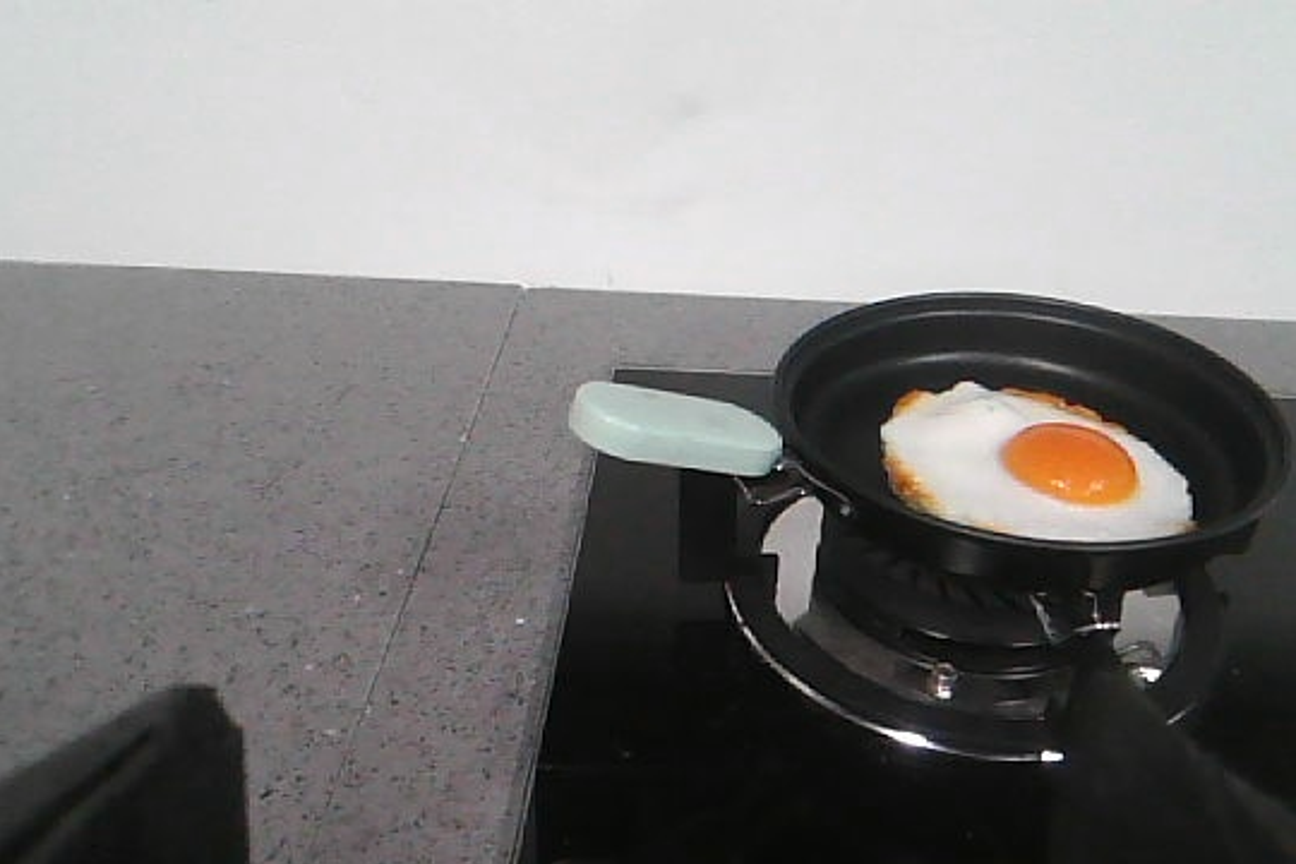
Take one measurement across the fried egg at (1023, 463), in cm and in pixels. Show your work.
Actual size ≈ 9.8 cm
Edges: (882, 441), (1188, 489)
Apparent size = √((1188 - 882)² + (489 - 441)²) = 310 px
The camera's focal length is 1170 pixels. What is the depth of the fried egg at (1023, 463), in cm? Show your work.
Depth = focal length · actual size / apparent size = 1170 · 9.8 / 310 = 37.0 cm
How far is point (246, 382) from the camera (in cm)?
57.1
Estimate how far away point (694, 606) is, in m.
0.44
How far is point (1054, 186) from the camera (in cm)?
62.8
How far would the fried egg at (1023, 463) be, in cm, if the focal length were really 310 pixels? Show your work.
Depth = focal length · actual size / apparent size = 310 · 9.8 / 310 = 9.8 cm
